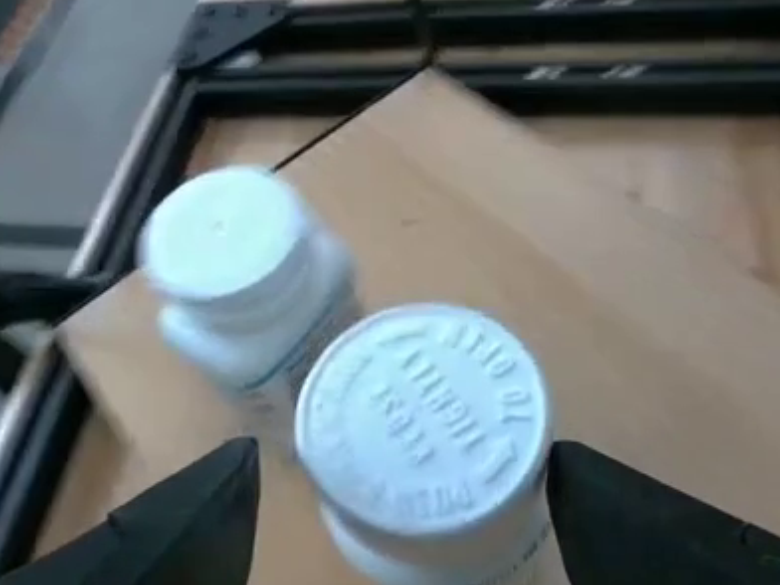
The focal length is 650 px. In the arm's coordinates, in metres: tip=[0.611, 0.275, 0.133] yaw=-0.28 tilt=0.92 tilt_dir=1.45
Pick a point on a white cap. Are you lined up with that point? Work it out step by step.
White cap: pixel (422, 406)
Going straight down, the gripper lands at: (418, 471)
Gap right in the picture ≈ 0.002 m
Gap up in the picture ≈ 0.006 m
Picture right, in the arm's axes = (cos(yaw), sin(yaw)) = (cos(-0.28), sin(-0.28)) = (0.961, -0.276)
Picture up, in the arm's axes = (-sin(yaw), cos(yaw)) = (0.276, 0.961)
Move = gap right × picture right + gap up × picture up = 0.002 × (0.961, -0.276) + 0.006 × (0.276, 0.961) = (0.004, 0.005) m
Target = tip + move = (0.611, 0.275) + (0.004, 0.005) = (0.615, 0.280) m
Length of the move = √(0.004² + 0.005²) = 0.006 m
Lined up (within 0.02 m)? 0.006 < 0.02, so yes
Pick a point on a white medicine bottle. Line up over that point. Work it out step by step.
White medicine bottle: pixel (245, 263)
Going straight down, the gripper lands at: (418, 471)
Gap right in the picture ≈ -0.036 m
Gap up in the picture ≈ 0.052 m
Picture right, in the arm's axes = (cos(yaw), sin(yaw)) = (cos(-0.28), sin(-0.28)) = (0.961, -0.276)
Picture up, in the arm's axes = (-sin(yaw), cos(yaw)) = (0.276, 0.961)
Move = gap right × picture right + gap up × picture up = -0.036 × (0.961, -0.276) + 0.052 × (0.276, 0.961) = (-0.020, 0.060) m
Target = tip + move = (0.611, 0.275) + (-0.020, 0.060) = (0.591, 0.335) m
Length of the move = √((-0.020)² + 0.060²) = 0.063 m
Lined up to begin with (within 0.02 m)? 0.063 ≥ 0.02, so no
